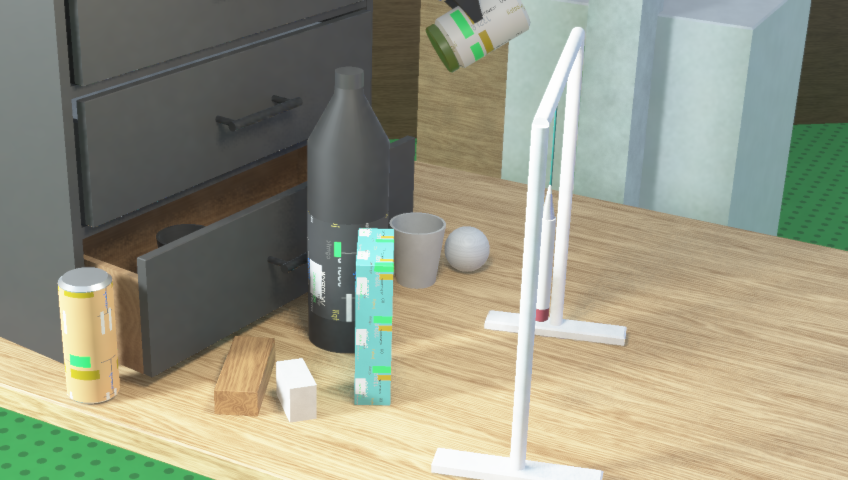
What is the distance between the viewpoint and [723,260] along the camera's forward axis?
1772mm

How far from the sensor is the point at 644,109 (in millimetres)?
2768

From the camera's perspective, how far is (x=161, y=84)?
1428 mm

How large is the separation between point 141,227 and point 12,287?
19.2 cm

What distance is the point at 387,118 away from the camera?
441.2cm

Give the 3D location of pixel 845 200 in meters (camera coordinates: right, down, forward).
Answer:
(1.254, -0.118, 4.070)

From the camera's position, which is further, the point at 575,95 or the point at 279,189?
the point at 279,189

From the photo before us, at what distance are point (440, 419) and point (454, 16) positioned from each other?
2.311ft

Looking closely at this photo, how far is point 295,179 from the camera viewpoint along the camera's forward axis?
1.851 meters

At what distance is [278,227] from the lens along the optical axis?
60.57 inches

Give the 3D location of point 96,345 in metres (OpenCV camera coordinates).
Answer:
(-0.328, 0.106, 1.368)

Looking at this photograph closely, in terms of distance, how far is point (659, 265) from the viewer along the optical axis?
175.2 centimetres

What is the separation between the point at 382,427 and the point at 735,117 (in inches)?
61.15

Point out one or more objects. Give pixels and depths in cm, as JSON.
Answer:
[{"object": "ball", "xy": [466, 249], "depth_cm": 168.3}, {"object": "box", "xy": [373, 316], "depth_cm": 137.0}]

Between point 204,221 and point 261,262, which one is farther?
point 204,221

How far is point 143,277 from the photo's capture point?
1379 mm

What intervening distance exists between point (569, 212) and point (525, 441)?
32.4cm

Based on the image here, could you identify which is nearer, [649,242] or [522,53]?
[649,242]
